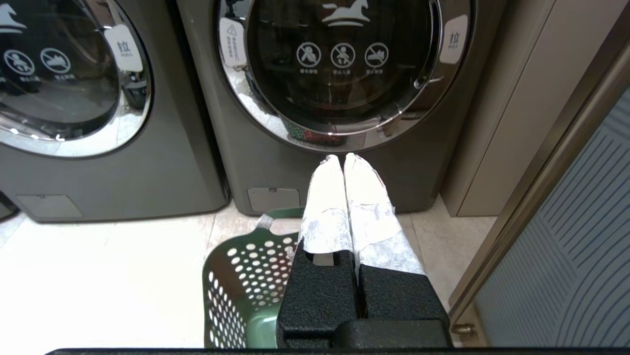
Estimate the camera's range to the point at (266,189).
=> 99.0 cm
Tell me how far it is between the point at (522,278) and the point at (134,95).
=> 91.0 cm
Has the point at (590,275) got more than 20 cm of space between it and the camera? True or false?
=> True
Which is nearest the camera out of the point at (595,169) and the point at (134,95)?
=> The point at (595,169)
